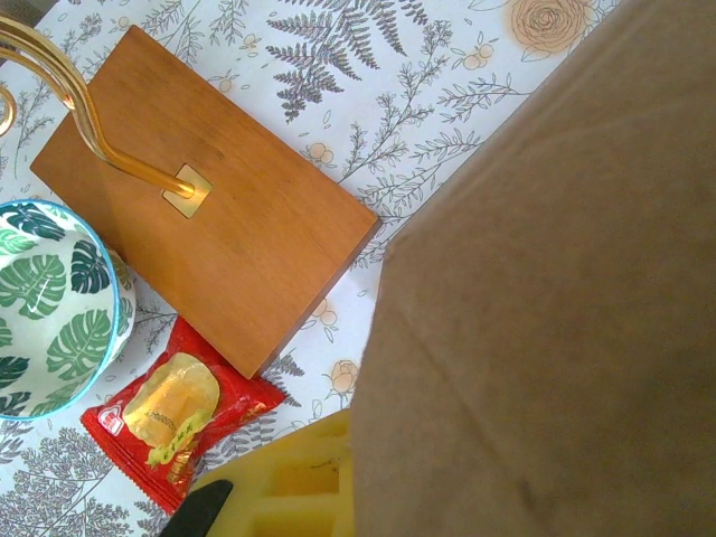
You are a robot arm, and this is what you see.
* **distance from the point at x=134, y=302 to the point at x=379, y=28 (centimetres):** 22.4
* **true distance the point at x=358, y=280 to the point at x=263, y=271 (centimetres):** 5.6
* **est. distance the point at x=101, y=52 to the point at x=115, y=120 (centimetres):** 7.0
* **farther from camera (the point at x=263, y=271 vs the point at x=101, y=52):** point at x=101, y=52
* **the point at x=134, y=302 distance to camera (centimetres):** 26.0
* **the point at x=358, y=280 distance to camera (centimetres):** 26.0
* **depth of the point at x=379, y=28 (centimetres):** 26.8
